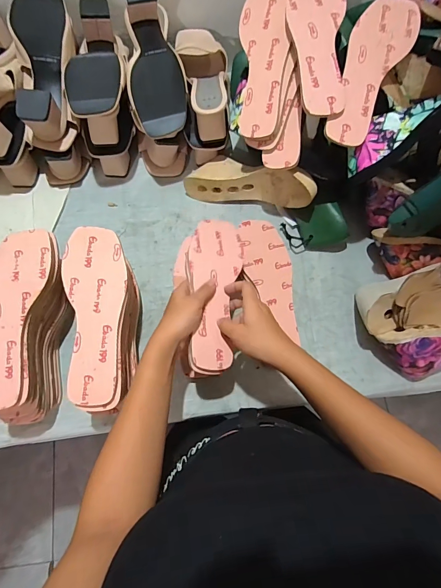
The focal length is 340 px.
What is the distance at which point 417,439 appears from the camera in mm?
345

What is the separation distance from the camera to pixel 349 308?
58.5 centimetres

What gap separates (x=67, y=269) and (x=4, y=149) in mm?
270

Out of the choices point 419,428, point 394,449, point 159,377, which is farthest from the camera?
point 419,428

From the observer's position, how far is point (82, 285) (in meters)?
0.458

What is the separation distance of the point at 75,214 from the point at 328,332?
50.2 centimetres

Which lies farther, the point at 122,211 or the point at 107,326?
the point at 122,211

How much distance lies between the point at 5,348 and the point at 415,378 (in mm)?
593

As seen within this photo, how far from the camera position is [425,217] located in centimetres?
47.8

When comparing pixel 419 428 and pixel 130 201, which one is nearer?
pixel 130 201

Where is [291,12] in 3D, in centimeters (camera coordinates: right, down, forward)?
(10.2, -40.5, 48.9)

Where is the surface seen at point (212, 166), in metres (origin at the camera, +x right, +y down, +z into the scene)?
(-0.015, -0.232, 0.615)

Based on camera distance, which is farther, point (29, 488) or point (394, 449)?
point (29, 488)

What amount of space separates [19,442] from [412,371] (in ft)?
1.995

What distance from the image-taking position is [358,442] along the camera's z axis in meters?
0.351

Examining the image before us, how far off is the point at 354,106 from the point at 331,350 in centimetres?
36.3

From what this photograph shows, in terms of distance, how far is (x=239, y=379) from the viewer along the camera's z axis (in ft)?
1.808

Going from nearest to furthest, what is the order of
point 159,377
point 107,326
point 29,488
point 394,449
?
1. point 394,449
2. point 159,377
3. point 107,326
4. point 29,488

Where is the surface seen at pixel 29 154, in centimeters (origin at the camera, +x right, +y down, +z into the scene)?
(-35.2, -25.7, 61.6)

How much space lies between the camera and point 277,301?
560mm

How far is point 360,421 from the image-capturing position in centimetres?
35.8

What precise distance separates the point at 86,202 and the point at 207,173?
9.32 inches

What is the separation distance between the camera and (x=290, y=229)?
62.4cm
